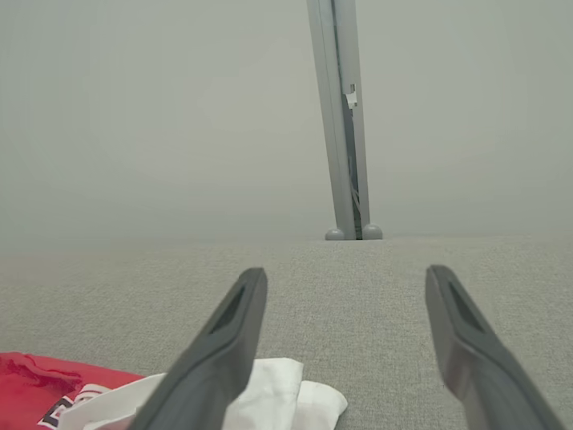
What's the range from the camera to pixel (x=315, y=361) (centimeters)? No need to be exact.
29 centimetres
Distance from camera: which is greater, pixel (x=139, y=368) or pixel (x=90, y=267)?
pixel (x=90, y=267)
How far would I have to move to get from pixel (x=65, y=108) to pixel (x=315, y=361) in a straight line (centimeters)? No need to be exact.
74 centimetres
Camera distance of pixel (x=276, y=423) (centimeters)? No need to be exact.
19 centimetres
Distance of pixel (x=65, y=108) from the lens (centimeters)? No need to be exact.
81 centimetres
From the camera, how far is pixel (x=215, y=141) (centimeters)? No need to be exact.
76 centimetres
